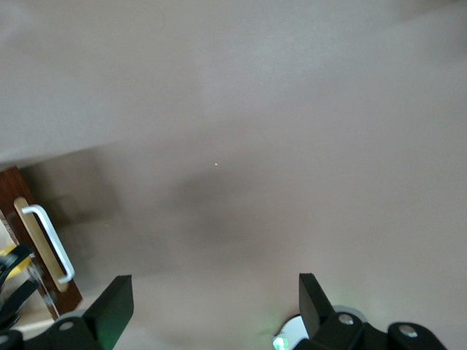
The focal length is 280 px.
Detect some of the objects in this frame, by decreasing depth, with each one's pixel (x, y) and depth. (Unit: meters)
1. yellow object: [27, 261], 0.543 m
2. brown wooden drawer: [14, 193], 0.519 m

